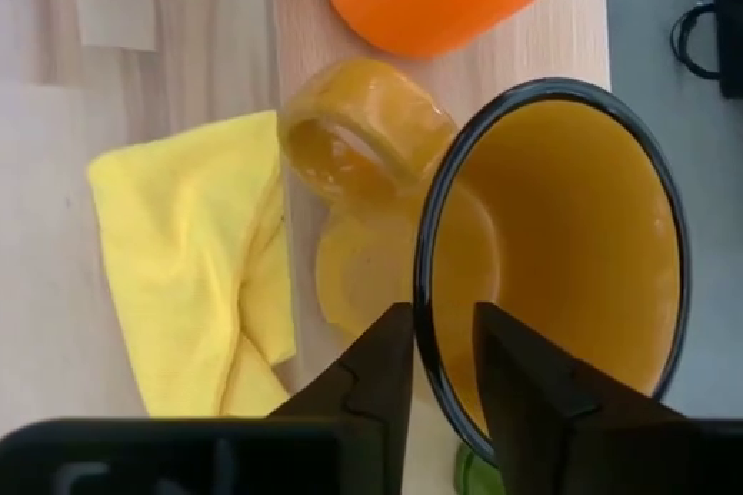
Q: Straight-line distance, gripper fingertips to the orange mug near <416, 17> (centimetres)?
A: 12.0 cm.
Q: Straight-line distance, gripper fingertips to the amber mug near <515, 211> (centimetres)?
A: 6.4 cm.
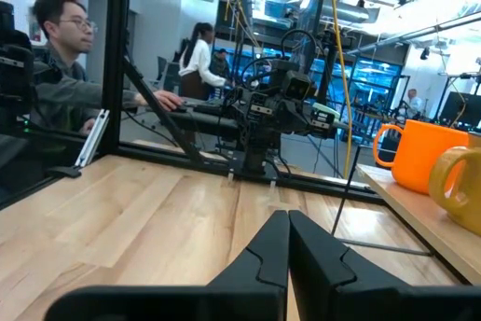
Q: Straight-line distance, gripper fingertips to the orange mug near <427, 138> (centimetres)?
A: 34.6 cm.
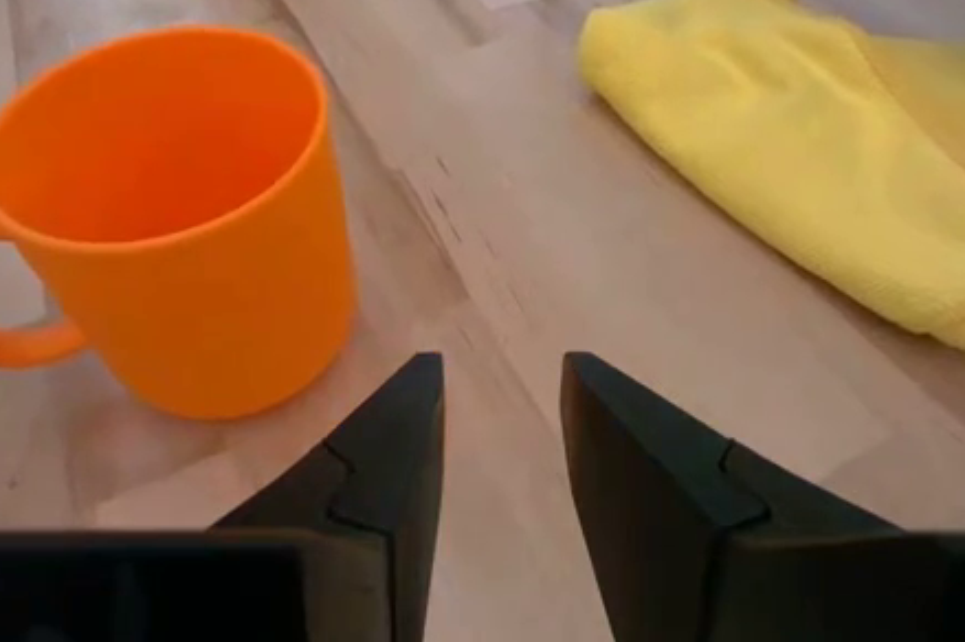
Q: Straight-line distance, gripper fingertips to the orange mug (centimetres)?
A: 15.9 cm.
